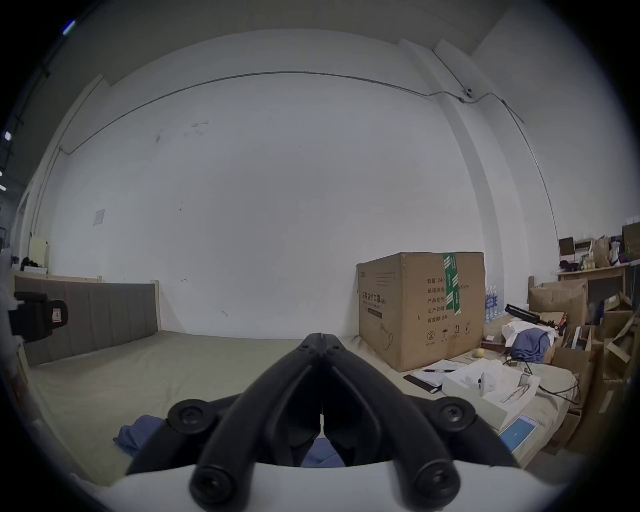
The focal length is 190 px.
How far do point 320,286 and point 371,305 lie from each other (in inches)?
15.08

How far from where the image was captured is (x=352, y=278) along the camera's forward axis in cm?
129.0

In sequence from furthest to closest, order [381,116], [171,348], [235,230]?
[381,116] → [235,230] → [171,348]

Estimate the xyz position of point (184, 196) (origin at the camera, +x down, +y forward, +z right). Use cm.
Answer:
(-47.4, 121.8, -107.5)

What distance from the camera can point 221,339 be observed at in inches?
42.52

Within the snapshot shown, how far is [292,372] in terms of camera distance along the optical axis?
7.0cm

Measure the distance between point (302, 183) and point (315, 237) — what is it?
1.387 ft

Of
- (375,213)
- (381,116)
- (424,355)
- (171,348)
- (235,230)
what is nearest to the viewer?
(424,355)

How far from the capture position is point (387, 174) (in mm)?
1421

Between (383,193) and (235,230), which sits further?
(383,193)

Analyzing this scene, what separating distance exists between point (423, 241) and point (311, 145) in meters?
1.200

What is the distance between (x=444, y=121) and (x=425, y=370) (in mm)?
2697

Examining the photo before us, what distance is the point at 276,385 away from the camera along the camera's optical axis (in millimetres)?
60

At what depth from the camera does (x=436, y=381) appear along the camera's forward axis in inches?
18.93

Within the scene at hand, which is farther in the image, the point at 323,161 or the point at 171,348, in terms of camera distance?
the point at 323,161

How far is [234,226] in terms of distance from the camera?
124.0cm

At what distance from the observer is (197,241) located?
1196 mm

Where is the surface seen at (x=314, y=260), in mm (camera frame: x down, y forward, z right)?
(28, 1275, -35)

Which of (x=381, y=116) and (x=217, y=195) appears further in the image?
(x=381, y=116)

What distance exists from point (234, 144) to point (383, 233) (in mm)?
1420

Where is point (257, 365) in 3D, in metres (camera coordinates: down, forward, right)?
(0.492, 0.739, -0.281)

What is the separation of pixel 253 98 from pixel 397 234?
1.925 meters

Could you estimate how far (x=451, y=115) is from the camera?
5.481 ft
